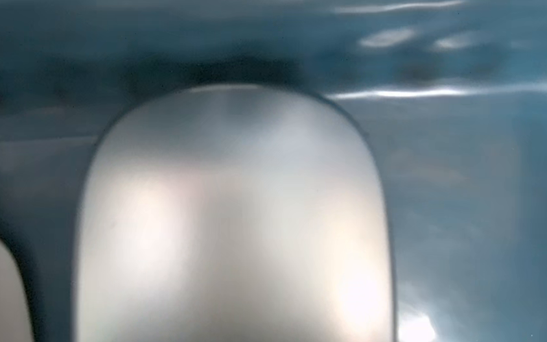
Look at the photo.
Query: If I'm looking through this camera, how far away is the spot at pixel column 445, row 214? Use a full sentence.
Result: Relative to the camera, the spot at pixel column 445, row 214 sits at a depth of 10.1 cm.
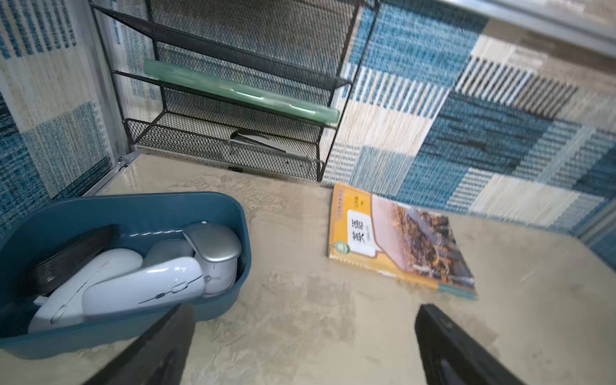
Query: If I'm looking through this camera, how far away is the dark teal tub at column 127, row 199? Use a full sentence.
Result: Relative to the camera, the dark teal tub at column 127, row 199 sits at a depth of 32.4 cm.
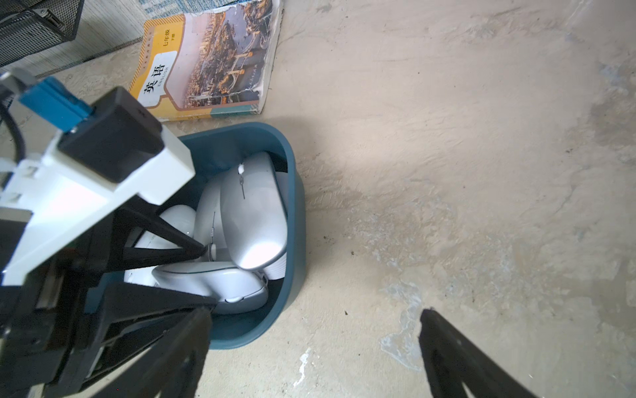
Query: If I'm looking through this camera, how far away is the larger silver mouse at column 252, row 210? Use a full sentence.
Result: Relative to the camera, the larger silver mouse at column 252, row 210 sits at a depth of 18.9 cm.
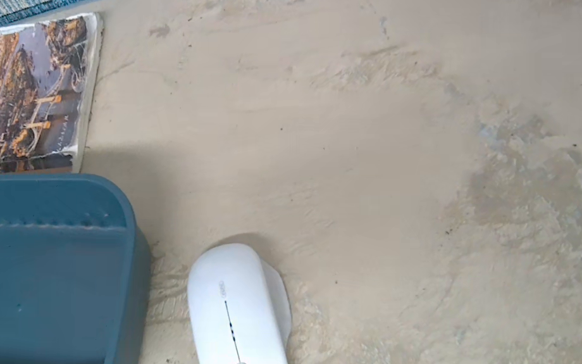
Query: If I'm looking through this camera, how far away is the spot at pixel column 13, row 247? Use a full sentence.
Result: Relative to the camera, the spot at pixel column 13, row 247 sits at a depth of 33.7 cm.
